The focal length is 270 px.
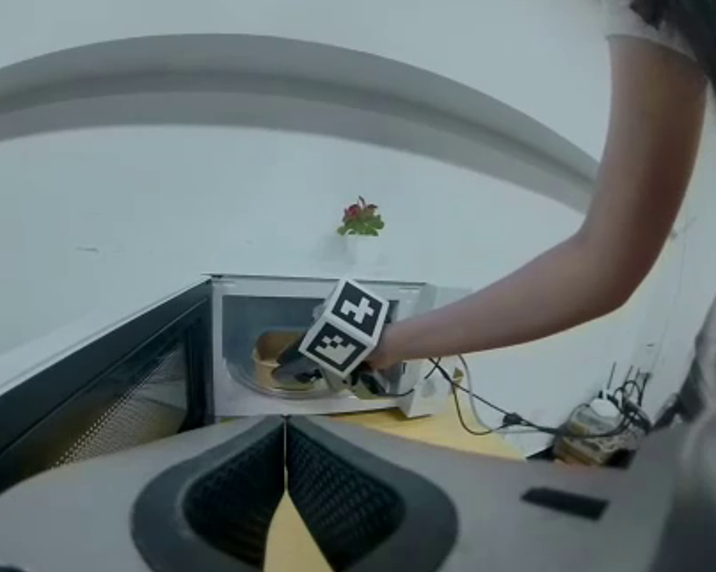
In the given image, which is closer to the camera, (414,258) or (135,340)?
(135,340)

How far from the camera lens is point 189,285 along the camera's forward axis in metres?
0.250

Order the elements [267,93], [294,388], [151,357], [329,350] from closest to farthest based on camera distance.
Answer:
[151,357] < [329,350] < [294,388] < [267,93]

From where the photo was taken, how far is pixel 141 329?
0.485 feet

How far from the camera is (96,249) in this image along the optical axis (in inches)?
19.25

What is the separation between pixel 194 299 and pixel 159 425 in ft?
0.460

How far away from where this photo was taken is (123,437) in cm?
13.5

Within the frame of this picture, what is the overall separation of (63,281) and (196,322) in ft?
2.125

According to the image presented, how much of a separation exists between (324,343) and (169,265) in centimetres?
52.8

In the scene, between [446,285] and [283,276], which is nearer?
[283,276]

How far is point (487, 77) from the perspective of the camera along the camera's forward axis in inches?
25.32

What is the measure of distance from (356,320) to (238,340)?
0.386m

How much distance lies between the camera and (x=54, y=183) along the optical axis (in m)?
0.403

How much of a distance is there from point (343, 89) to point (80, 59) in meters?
0.710

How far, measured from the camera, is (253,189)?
61.6 cm

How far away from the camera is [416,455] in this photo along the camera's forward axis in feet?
0.235

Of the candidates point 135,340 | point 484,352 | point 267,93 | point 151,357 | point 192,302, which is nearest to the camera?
point 135,340

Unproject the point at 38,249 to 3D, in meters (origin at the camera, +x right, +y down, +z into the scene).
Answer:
(-0.888, -0.103, 0.412)

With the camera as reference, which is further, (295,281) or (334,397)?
(334,397)

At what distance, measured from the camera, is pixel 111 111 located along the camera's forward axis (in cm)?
43.4

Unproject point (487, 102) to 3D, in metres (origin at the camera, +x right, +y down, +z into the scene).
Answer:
(0.400, -0.512, 0.686)

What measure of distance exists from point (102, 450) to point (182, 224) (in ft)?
1.976

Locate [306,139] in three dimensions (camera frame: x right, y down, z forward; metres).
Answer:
(-0.119, -0.386, 0.642)
